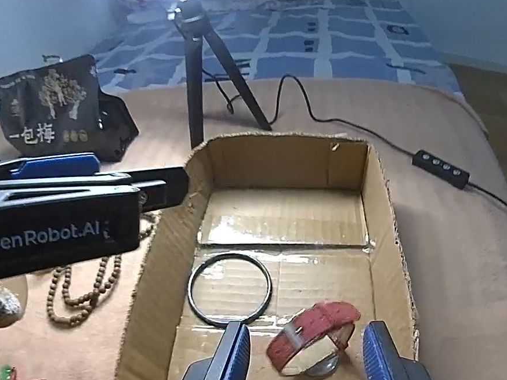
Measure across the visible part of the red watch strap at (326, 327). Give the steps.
True size ≈ 6.1 cm
Edge pixels: (266, 349), (360, 315)
Apparent size = √((360 − 266)² + (349 − 315)²) = 100 px
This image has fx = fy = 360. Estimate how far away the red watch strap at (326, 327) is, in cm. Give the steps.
Depth = focal length × true size ÷ apparent size = 360 × 6.1 ÷ 100 = 22.0 cm
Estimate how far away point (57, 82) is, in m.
0.34
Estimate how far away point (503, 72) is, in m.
1.45
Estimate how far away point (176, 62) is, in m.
0.65
